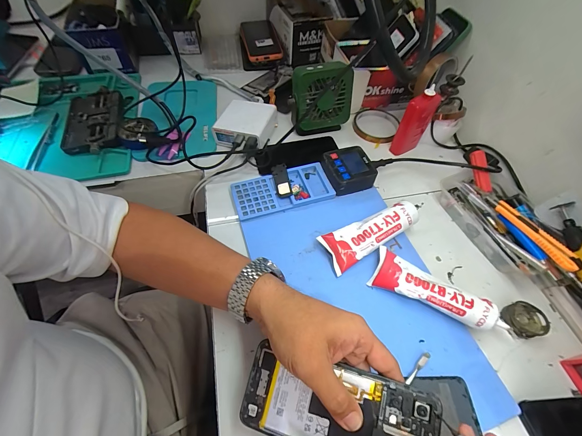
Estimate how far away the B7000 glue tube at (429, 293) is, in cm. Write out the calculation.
Edge pixels: (373, 273), (510, 328)
True size ~ 17.9 cm
Size in pixels = sqrt((510 - 373)**2 + (328 - 273)**2) = 148 px
Focal length ~ 270 px
Distance from the camera = focal length * true size / size in pixels = 270 * 17.9 / 148 = 32.7 cm
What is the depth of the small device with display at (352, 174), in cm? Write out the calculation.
Edge pixels: (326, 175), (372, 162)
True size ~ 7.7 cm
Size in pixels = sqrt((372 - 326)**2 + (175 - 162)**2) = 48 px
Distance from the camera = focal length * true size / size in pixels = 270 * 7.7 / 48 = 43.3 cm
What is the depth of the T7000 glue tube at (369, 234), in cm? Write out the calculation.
Edge pixels: (330, 254), (421, 204)
True size ~ 14.2 cm
Size in pixels = sqrt((421 - 330)**2 + (254 - 204)**2) = 104 px
Distance from the camera = focal length * true size / size in pixels = 270 * 14.2 / 104 = 36.9 cm
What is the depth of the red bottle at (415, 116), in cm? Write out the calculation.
Edge pixels: (433, 86), (396, 155)
True size ~ 13.3 cm
Size in pixels = sqrt((433 - 396)**2 + (155 - 86)**2) = 78 px
Distance from the camera = focal length * true size / size in pixels = 270 * 13.3 / 78 = 46.0 cm
